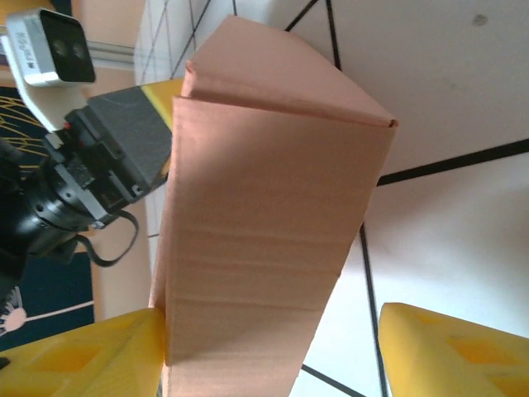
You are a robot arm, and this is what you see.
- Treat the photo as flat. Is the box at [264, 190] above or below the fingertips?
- above
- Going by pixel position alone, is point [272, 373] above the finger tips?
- no
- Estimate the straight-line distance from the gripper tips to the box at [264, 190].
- 4.5 centimeters
